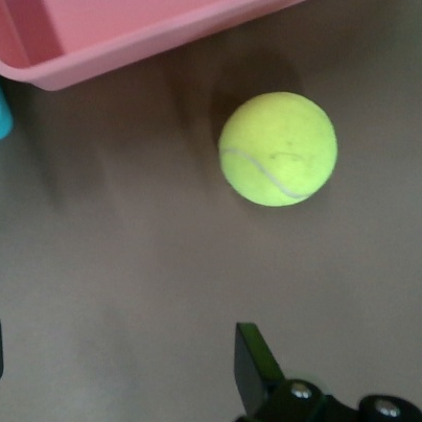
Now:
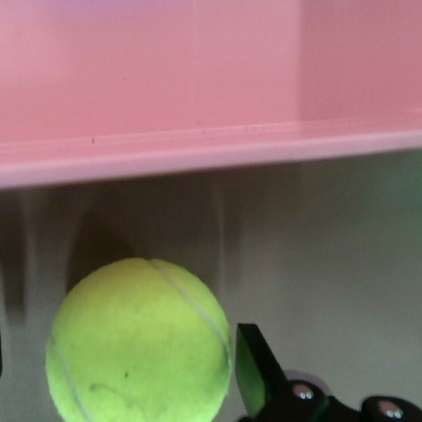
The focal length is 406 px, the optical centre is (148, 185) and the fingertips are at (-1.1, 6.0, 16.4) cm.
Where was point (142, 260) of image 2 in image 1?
[268, 93]
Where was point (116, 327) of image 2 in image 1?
[274, 121]
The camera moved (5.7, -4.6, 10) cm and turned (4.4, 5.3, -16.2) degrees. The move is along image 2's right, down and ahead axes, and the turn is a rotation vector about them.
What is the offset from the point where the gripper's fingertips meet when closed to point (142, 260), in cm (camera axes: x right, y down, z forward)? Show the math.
Same point in image 1: (268, 93)
Lens distortion: small
Without the rotation = (268, 93) rotated by (-4.4, -5.3, 16.2) degrees = (243, 157)
Shift in y = 157 - 260 = -103 px
Pixels from centre = 157 - 185 = -28 px
Depth = (focal length * move down - pixels from centre * move ahead) / shift = (406 * (-4.6) - (-28) * 10) / (-103) = (-1867.6 - (-280)) / (-103) = -1587.6 / (-103) = 15.4 cm
Right of the camera = (x - centre x) * depth / focal length = (142 - 148) * 15.4 / 406 = -0.2 cm
Down from the camera = (y - centre y) * depth / focal length = (260 - 185) * 15.4 / 406 = 2.8 cm
From the fingertips = (right, down, depth) - fingertips = (-0.2, 2.8, 15.4) - (-1.1, 6.0, 16.4) = (0.9, -3.2, -1.0) cm
If I closed now, would that point be between the fingertips? no
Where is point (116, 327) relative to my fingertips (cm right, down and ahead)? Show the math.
Same point in image 1: (274, 121)
Lens distortion: small
Without the rotation = (274, 121) rotated by (-4.4, -5.3, 16.2) degrees = (242, 185)
Shift in y = 185 - 327 = -142 px
Pixels from centre = 185 - 185 = 0 px
Depth = (focal length * move down - pixels from centre * move ahead) / shift = (406 * (-4.6) - 0 * 10) / (-142) = (-1867.6 - 0) / (-142) = -1867.6 / (-142) = 13.2 cm
Right of the camera = (x - centre x) * depth / focal length = (116 - 148) * 13.2 / 406 = -1.0 cm
Down from the camera = (y - centre y) * depth / focal length = (327 - 185) * 13.2 / 406 = 4.6 cm
From the fingertips = (right, down, depth) - fingertips = (-1.0, 4.6, 13.2) - (-1.1, 6.0, 16.4) = (0.1, -1.4, -3.2) cm
If I closed now, would that point be between the fingertips? maybe
